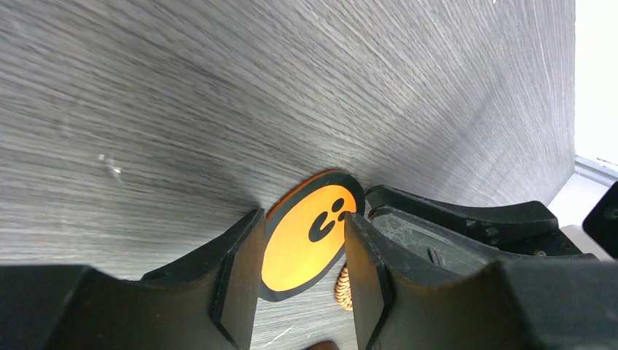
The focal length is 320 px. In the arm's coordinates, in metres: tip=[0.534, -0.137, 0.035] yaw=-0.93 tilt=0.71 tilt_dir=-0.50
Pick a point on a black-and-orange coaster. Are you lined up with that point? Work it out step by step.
Black-and-orange coaster: at (303, 253)
Spot straight below the gripper: (289, 203)
Gap right in the picture: about 0.010 m
Gap up in the picture: about -0.044 m
Picture right, in the arm's axes = (cos(yaw), sin(yaw)) = (cos(-0.93), sin(-0.93)) = (0.598, -0.802)
Picture up, in the arm's axes = (-sin(yaw), cos(yaw)) = (0.802, 0.598)
Move = gap right * picture right + gap up * picture up = 0.010 * (0.598, -0.802) + (-0.044) * (0.802, 0.598) = (-0.029, -0.034) m
Target = tip + move = (0.534, -0.137) + (-0.029, -0.034) = (0.505, -0.171) m
Length of the move = sqrt((-0.029)^2 + (-0.034)^2) = 0.045 m
Lined up (within 0.02 m)? 0.045 >= 0.02, so no
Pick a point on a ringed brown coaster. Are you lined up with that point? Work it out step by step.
Ringed brown coaster: at (342, 288)
Spot straight below the gripper: (289, 203)
Gap right in the picture: about 0.045 m
Gap up in the picture: about -0.106 m
Picture right, in the arm's axes = (cos(yaw), sin(yaw)) = (cos(-0.93), sin(-0.93)) = (0.598, -0.802)
Picture up, in the arm's axes = (-sin(yaw), cos(yaw)) = (0.802, 0.598)
Move = gap right * picture right + gap up * picture up = 0.045 * (0.598, -0.802) + (-0.106) * (0.802, 0.598) = (-0.058, -0.099) m
Target = tip + move = (0.534, -0.137) + (-0.058, -0.099) = (0.476, -0.236) m
Length of the move = sqrt((-0.058)^2 + (-0.099)^2) = 0.115 m
Lined up (within 0.02 m)? 0.115 >= 0.02, so no
